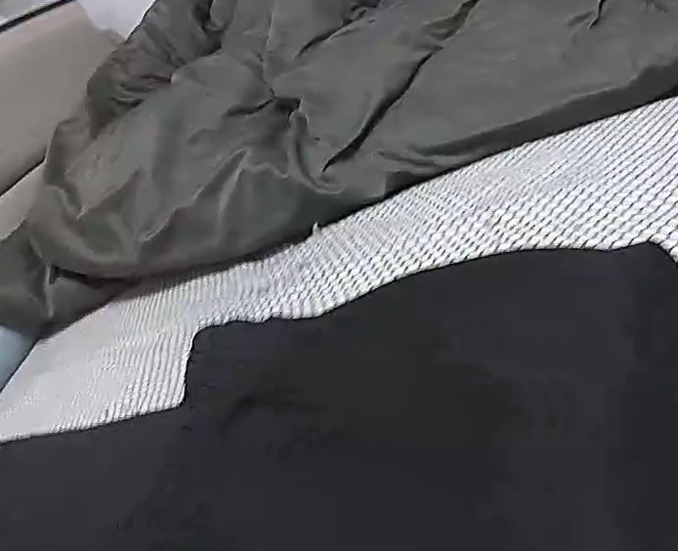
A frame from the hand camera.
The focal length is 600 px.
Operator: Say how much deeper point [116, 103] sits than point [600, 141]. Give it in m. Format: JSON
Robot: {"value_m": 0.465}
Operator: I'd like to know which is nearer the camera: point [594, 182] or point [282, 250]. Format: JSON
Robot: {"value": "point [594, 182]"}
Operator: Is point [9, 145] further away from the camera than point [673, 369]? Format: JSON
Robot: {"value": true}
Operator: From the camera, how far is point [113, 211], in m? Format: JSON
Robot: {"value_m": 0.709}
